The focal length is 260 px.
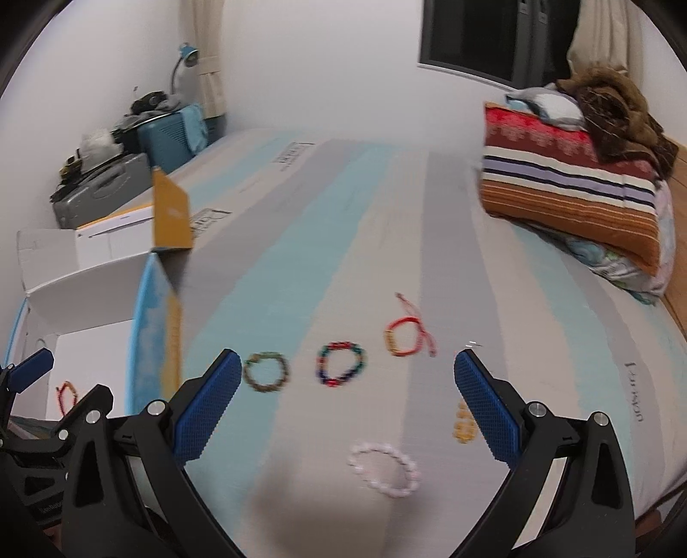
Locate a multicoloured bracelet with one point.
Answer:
(341, 364)

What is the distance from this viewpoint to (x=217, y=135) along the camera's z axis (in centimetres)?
115.2

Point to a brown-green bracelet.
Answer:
(265,371)

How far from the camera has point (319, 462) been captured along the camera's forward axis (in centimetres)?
23.1

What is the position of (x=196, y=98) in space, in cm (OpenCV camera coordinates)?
(-76.4, -89.7, 90.6)

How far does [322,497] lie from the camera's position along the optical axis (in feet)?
0.660

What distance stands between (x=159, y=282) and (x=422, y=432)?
0.380 meters

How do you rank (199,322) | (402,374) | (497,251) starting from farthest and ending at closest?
(497,251) → (199,322) → (402,374)

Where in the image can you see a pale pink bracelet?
(384, 470)

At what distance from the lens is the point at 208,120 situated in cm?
103.2

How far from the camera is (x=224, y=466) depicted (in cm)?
21.1

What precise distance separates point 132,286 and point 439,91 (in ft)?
3.983

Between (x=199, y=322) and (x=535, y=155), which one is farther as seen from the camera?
(x=535, y=155)

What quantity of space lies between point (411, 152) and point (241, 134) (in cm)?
81.3

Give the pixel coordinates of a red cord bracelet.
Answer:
[403,338]

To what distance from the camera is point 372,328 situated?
1.215 ft

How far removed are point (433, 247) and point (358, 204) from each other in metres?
0.241

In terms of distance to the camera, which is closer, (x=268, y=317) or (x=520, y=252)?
(x=268, y=317)

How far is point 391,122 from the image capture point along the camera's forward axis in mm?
1002

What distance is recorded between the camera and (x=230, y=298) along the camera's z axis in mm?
392

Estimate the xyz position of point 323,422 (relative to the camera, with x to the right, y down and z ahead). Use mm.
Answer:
(-31, 160, 265)
